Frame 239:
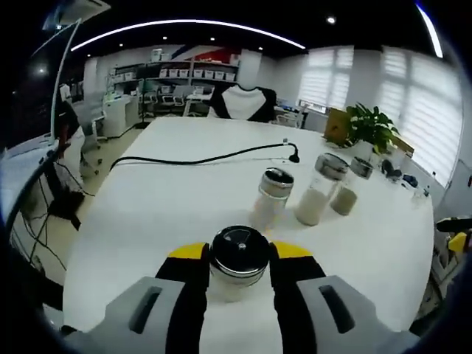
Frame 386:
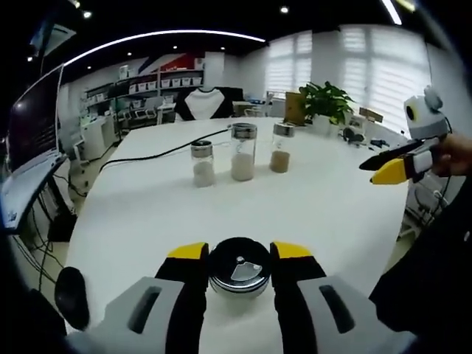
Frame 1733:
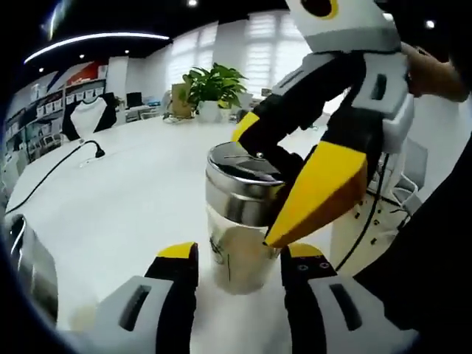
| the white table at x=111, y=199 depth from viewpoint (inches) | 7.6 |
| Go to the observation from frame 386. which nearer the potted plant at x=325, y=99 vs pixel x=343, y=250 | pixel x=343, y=250 |
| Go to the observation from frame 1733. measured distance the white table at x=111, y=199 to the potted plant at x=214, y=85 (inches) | 30.1 |
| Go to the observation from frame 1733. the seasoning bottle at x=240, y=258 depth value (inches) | 3.4 |
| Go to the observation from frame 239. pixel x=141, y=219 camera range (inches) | 7.9 |
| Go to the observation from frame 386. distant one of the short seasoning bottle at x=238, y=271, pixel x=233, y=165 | pixel x=233, y=165 |
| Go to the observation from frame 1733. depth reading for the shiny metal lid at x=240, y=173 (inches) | 2.8 |
